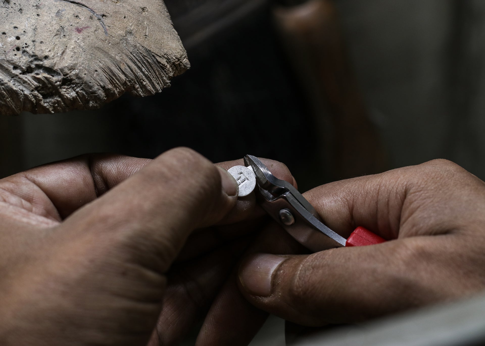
Tell me how far into the scene the metal cutting pliers sits, measured from the camera. Use cm. A rough figure will do. Approximately 18 cm
